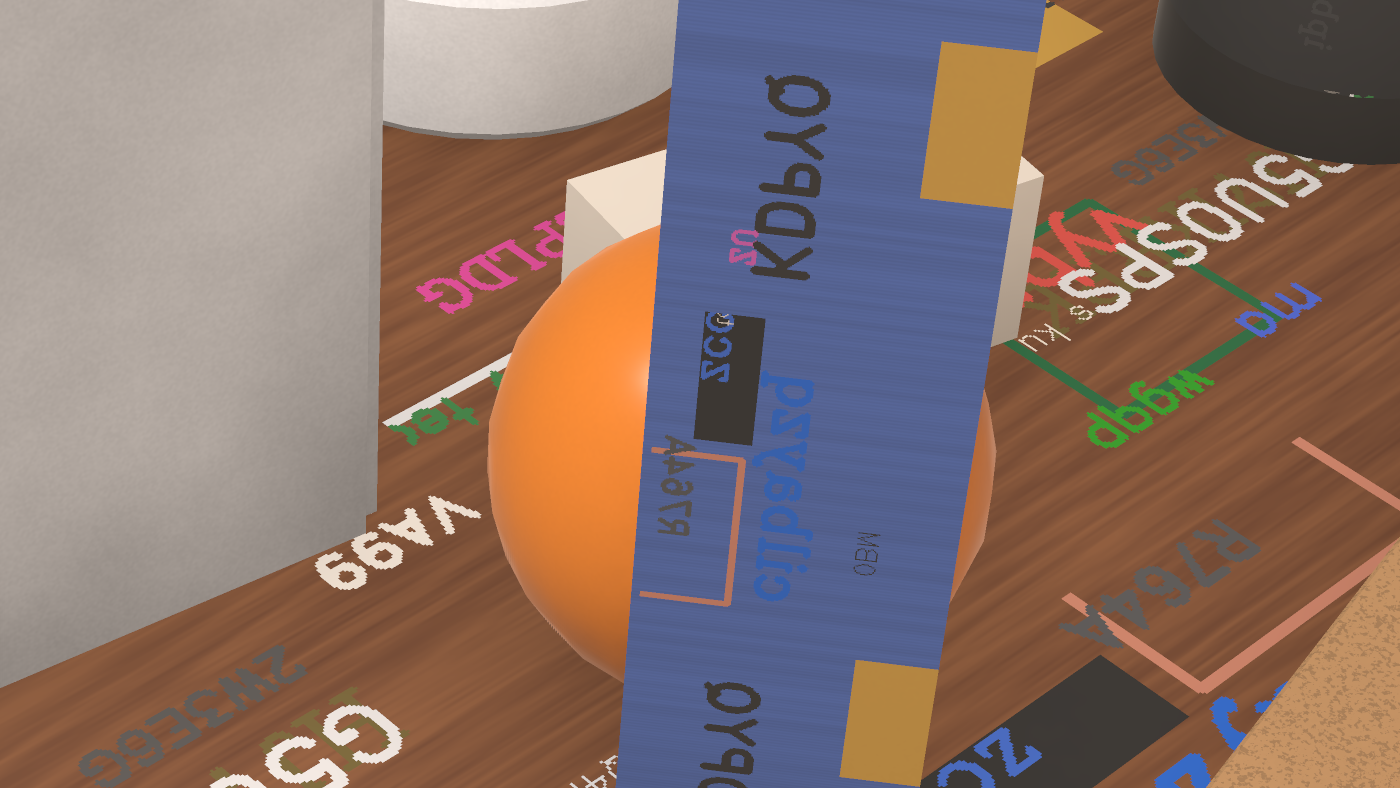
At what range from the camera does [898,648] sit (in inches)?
16.31

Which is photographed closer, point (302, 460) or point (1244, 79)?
point (302, 460)

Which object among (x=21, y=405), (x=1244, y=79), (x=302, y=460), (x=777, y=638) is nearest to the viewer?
(x=777, y=638)

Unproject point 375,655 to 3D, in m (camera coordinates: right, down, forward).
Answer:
(-0.049, 0.040, 0.519)

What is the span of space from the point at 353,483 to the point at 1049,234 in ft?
0.491

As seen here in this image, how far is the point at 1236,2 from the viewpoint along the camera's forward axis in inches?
24.77

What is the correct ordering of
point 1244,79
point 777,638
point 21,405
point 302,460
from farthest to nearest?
point 1244,79, point 302,460, point 21,405, point 777,638

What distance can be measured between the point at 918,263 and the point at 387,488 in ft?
0.619

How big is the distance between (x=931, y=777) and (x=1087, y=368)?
10.4 cm

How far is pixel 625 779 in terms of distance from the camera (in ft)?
1.421

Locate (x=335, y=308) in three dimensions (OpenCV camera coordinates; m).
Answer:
(-0.054, -0.013, 0.507)

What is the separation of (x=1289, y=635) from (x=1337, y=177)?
0.128 m

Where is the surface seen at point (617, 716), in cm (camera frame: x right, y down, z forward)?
(-1.2, 4.8, 51.2)

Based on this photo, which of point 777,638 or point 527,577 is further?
point 527,577

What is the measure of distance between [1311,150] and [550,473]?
21.5 centimetres

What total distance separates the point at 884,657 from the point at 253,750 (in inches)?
4.91

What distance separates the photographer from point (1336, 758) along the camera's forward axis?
482 mm

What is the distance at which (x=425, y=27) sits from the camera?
605 mm

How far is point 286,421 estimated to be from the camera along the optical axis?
514mm

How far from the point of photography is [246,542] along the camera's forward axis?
0.524 meters

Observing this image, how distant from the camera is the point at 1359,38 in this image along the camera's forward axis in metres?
0.621

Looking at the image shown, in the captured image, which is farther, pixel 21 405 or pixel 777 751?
pixel 21 405

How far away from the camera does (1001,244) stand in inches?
14.75
